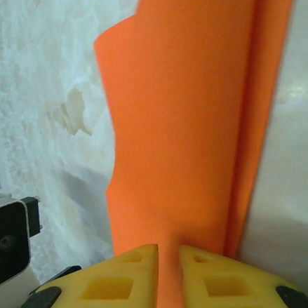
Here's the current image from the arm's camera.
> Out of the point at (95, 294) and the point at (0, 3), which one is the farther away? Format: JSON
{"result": "point at (0, 3)"}
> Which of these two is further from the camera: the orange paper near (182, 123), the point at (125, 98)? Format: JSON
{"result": "point at (125, 98)"}
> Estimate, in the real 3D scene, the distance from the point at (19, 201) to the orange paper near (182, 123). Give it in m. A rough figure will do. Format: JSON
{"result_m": 0.11}
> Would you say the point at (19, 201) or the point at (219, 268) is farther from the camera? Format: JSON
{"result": "point at (19, 201)"}
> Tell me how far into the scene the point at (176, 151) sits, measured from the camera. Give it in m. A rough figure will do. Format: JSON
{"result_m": 0.09}
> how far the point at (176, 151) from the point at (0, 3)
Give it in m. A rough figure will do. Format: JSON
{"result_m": 0.27}
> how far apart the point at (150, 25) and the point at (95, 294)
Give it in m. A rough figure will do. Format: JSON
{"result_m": 0.08}
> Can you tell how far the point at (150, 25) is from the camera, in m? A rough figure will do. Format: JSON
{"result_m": 0.09}
